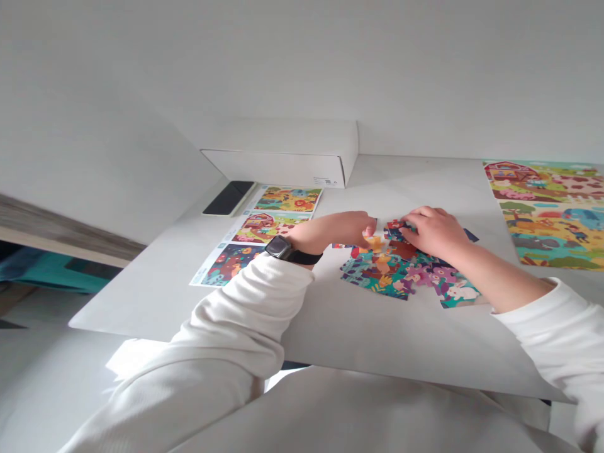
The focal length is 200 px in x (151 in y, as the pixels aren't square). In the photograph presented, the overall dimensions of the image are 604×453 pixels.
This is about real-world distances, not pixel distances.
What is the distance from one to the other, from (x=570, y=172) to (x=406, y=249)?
2.029ft

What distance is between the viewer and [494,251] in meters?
0.308

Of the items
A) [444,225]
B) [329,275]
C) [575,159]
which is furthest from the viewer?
[575,159]

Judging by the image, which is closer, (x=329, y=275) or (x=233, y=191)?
(x=329, y=275)

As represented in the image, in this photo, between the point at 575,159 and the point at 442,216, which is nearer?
the point at 442,216

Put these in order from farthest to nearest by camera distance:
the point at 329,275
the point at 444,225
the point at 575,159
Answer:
the point at 575,159 > the point at 329,275 > the point at 444,225

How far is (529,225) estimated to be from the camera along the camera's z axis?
31.7 cm

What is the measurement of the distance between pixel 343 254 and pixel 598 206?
653 millimetres

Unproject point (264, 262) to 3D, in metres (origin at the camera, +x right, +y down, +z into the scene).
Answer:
(-0.047, 0.065, 0.291)

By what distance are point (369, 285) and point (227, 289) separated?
0.723ft

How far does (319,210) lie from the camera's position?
0.514 meters

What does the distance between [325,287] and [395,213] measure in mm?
267

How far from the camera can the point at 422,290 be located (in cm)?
30.4

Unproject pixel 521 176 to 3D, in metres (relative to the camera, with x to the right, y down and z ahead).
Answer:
(0.608, -0.197, 0.413)

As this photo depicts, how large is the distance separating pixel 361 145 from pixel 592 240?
0.701 metres

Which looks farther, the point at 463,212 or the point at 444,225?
the point at 463,212

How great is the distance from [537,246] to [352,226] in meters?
0.398

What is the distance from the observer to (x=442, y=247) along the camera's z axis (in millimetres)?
266

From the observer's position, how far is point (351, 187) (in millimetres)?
545

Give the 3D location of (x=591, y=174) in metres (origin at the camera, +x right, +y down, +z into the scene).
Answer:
(0.805, -0.205, 0.353)

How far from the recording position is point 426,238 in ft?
0.950

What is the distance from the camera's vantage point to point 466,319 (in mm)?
246

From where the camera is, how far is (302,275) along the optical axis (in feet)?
0.964
